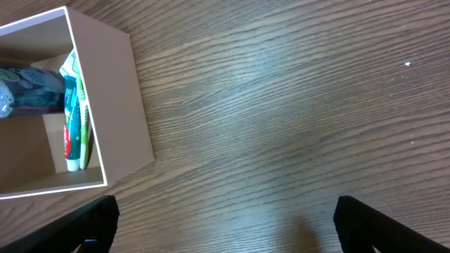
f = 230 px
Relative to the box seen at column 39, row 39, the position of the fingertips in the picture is lower.
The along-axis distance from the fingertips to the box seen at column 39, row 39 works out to 22.6 cm.
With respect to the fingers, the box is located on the left.
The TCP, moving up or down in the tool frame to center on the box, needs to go 5.3 cm up.
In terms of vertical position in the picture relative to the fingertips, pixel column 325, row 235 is further down.
